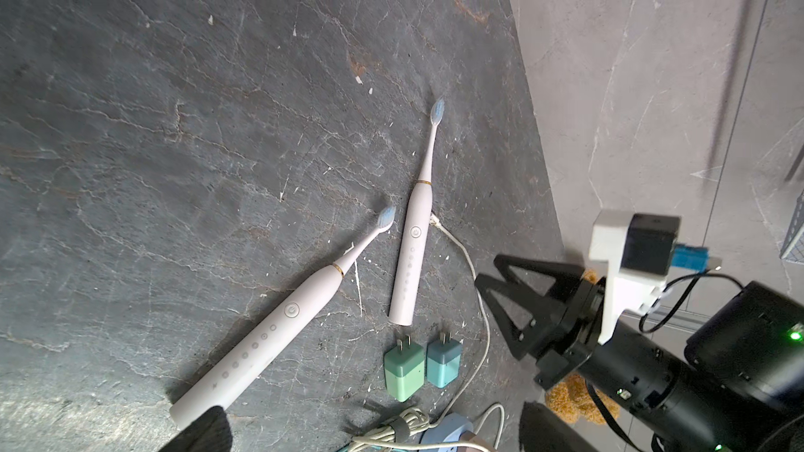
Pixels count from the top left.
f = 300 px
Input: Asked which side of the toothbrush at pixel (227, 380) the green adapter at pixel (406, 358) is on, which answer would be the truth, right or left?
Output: Right
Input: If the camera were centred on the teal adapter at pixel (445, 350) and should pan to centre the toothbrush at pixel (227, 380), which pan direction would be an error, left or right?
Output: Right
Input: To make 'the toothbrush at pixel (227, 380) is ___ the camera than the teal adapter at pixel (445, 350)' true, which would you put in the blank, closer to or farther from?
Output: Closer to
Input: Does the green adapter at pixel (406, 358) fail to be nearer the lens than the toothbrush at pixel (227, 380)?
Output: Yes
